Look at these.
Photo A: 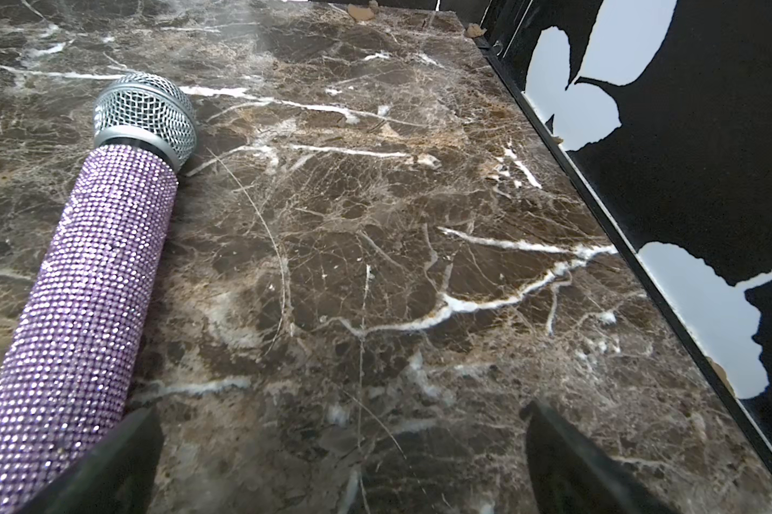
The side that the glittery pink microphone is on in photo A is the left.
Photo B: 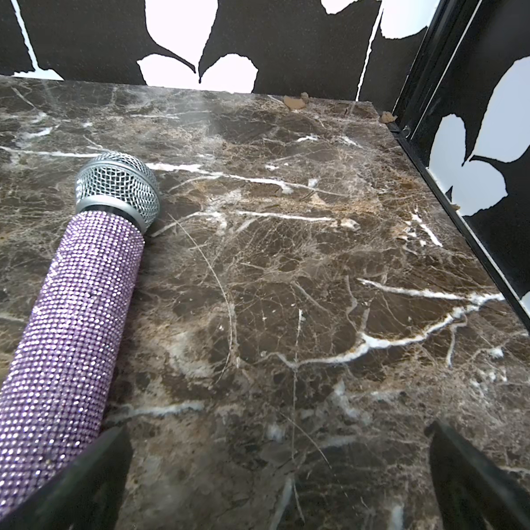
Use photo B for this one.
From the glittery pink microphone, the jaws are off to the right as seen in the photo.
